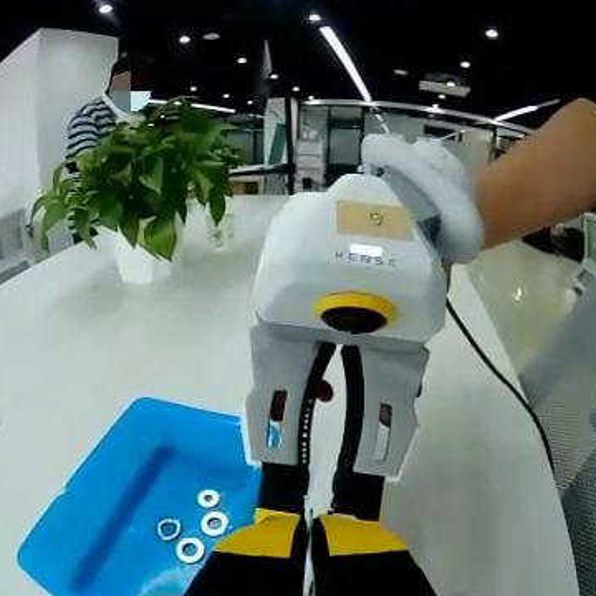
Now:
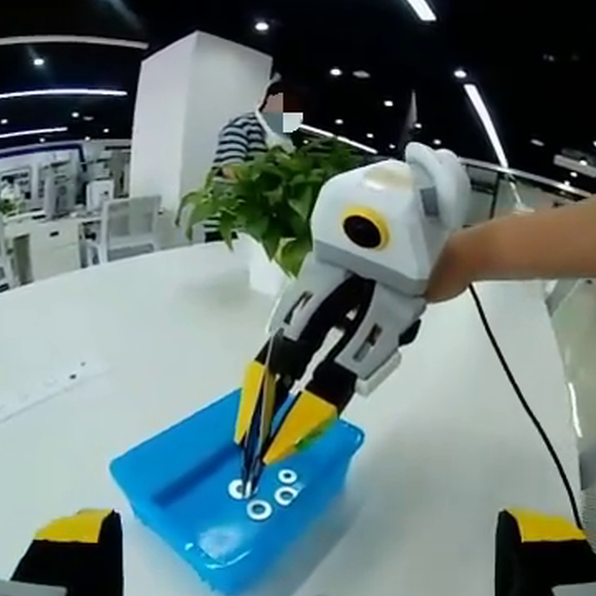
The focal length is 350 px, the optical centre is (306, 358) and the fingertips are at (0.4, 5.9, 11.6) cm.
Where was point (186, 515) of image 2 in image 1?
[113, 585]
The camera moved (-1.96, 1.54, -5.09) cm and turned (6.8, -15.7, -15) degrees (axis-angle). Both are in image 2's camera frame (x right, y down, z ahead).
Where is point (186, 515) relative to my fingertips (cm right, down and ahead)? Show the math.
Match in image 1: (113, 585)
Lens distortion: too large to triangulate
Estimated depth: about 24.1 cm
Right of the camera: about -9.4 cm
Down from the camera: about 12.2 cm
Offset = (right, down, depth) - fingertips = (-9.4, 12.2, 24.1) - (0.4, 5.9, 11.6) = (-9.8, 6.3, 12.5) cm
Is that point where the fingertips would close? no
